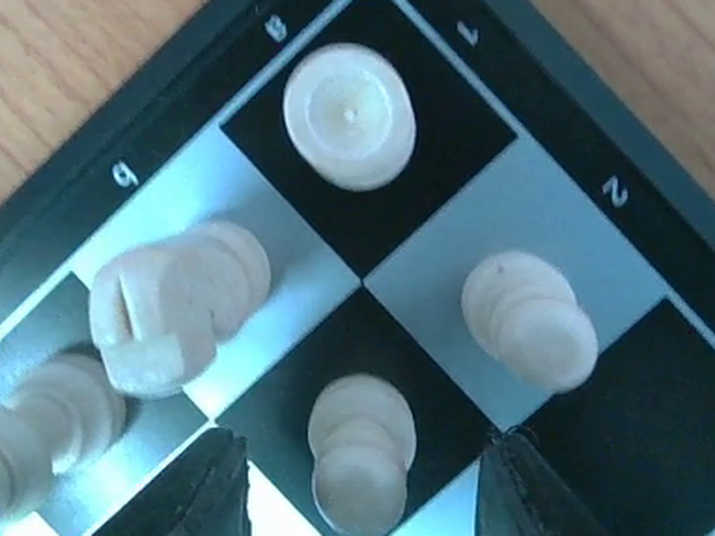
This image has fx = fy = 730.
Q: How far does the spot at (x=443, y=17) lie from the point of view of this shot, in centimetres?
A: I'd estimate 10 centimetres.
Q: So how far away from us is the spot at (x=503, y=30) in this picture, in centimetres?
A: 10 centimetres.
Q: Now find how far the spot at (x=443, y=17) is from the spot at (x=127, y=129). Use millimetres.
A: Roughly 50 millimetres.
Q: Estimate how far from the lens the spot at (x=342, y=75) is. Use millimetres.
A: Maybe 76 millimetres.
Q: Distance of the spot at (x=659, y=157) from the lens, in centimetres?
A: Somewhere near 10 centimetres.
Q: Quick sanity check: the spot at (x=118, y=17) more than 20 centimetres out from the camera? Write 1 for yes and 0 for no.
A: 0
